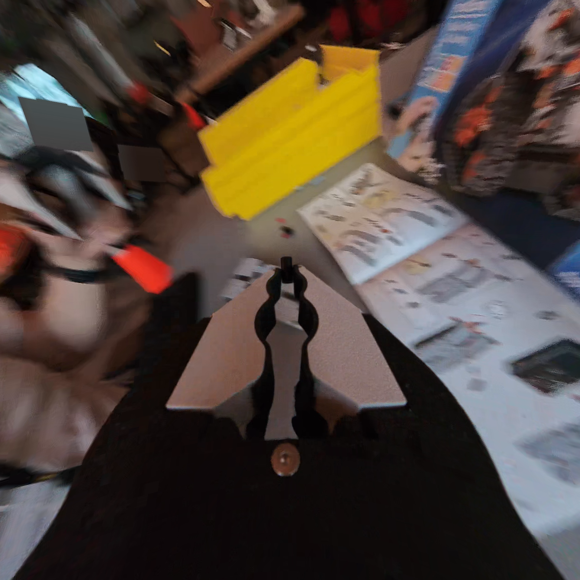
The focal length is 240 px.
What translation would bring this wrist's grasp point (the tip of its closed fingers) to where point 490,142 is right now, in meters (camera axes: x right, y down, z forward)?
(0.149, -0.096, 0.027)

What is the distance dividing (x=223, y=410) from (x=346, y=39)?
4.874m

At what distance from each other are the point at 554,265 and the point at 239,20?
258.6 centimetres

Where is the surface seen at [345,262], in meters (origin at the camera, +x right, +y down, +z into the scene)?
(0.058, -0.029, 0.256)

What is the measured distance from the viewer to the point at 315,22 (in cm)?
374.9

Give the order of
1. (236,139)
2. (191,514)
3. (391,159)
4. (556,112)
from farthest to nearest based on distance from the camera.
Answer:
1. (236,139)
2. (391,159)
3. (556,112)
4. (191,514)

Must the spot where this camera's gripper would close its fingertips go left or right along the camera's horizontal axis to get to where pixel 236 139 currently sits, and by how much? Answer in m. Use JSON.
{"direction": "left", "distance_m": 0.110}

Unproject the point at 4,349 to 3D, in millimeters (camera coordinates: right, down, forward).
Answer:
(-412, 86, 350)

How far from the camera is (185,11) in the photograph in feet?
15.814

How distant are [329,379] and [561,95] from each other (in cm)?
21.4

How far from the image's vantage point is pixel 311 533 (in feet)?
0.134

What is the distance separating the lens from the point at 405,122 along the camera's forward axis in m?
0.264

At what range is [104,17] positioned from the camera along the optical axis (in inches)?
170.56

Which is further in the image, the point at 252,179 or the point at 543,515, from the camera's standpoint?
the point at 252,179

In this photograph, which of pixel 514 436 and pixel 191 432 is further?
pixel 514 436

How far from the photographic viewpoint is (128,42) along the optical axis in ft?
15.184

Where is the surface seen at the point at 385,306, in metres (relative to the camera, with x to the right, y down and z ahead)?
(0.086, 0.015, 0.219)

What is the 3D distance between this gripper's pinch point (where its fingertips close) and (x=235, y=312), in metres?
0.063

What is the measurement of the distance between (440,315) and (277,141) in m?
0.312

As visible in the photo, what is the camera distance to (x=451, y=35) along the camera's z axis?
212 mm

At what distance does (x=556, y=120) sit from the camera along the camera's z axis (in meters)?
0.143

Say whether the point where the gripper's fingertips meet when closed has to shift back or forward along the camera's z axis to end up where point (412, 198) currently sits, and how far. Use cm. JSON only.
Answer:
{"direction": "forward", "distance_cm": 11.1}

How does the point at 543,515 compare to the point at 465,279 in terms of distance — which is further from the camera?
the point at 465,279

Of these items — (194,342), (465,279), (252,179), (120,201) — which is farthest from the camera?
(252,179)

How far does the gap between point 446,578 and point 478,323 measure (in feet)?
0.612

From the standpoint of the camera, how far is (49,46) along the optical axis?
13.412 feet

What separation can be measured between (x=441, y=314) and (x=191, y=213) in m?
0.562
